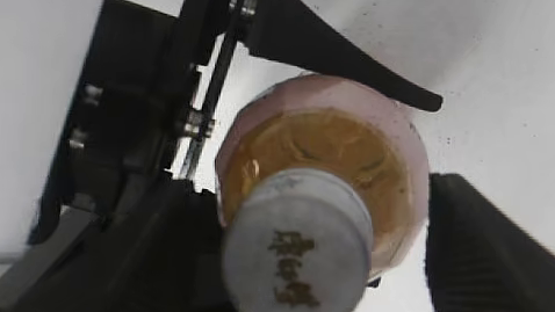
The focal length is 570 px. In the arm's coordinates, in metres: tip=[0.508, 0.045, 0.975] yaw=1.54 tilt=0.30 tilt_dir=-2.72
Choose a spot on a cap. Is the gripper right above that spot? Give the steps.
Cap: at (295, 267)
Spot straight below the gripper: (313, 219)
Gap right in the image ≈ -0.002 m
Gap up in the image ≈ -0.005 m
Image right, in the arm's axes = (cos(yaw), sin(yaw)) = (cos(1.54), sin(1.54)) = (0.031, 1.000)
Image up, in the arm's axes = (-sin(yaw), cos(yaw)) = (-1.000, 0.031)
Move = gap right * image right + gap up * image up = -0.002 * (0.031, 1.000) + (-0.005) * (-1.000, 0.031) = (0.005, -0.002) m
Target = tip + move = (0.508, 0.045) + (0.005, -0.002) = (0.513, 0.043) m
Distance to move = sqrt(0.005^2 + (-0.002)^2) = 0.005 m
Lined up (within 0.02 m)? 0.005 < 0.02, so yes
